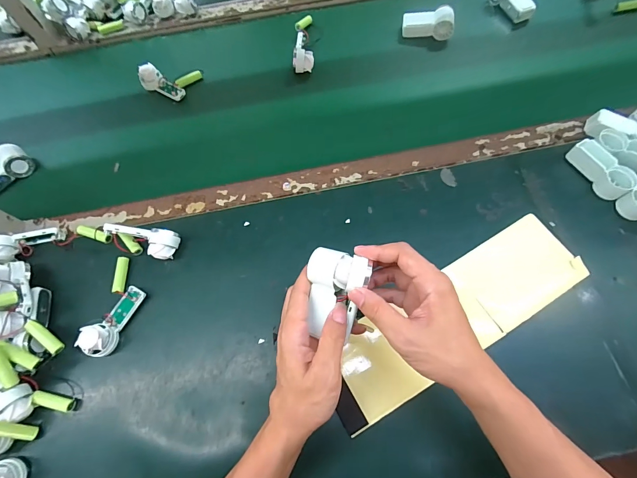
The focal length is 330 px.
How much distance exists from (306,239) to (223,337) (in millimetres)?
172

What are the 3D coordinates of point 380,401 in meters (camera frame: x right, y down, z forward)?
(0.073, 0.192, 0.385)

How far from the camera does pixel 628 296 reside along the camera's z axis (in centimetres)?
42.3

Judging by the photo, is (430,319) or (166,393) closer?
(430,319)

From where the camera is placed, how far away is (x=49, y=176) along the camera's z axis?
560 millimetres

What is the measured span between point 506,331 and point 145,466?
1.483 feet

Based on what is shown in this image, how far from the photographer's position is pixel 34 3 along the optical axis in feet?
2.016

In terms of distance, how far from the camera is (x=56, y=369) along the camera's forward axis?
0.426m

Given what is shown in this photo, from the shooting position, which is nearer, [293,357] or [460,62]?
[293,357]

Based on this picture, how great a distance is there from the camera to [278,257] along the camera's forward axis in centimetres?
46.5

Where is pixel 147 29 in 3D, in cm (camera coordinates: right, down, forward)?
(-35.5, -43.5, 68.0)

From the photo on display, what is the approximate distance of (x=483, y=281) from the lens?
1.441 feet

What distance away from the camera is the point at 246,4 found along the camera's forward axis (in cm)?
68.8

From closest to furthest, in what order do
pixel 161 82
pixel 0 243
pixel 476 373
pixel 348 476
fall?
pixel 476 373 < pixel 348 476 < pixel 0 243 < pixel 161 82

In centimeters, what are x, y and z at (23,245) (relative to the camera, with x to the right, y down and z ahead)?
(-42.9, 1.0, 47.6)

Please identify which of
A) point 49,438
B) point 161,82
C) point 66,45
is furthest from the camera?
point 66,45

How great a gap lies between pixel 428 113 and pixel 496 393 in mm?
506

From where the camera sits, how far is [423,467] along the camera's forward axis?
362mm

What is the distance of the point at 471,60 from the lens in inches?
24.79

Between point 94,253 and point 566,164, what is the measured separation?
2.341 ft

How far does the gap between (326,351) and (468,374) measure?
4.66 inches

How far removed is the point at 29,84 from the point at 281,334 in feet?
2.570
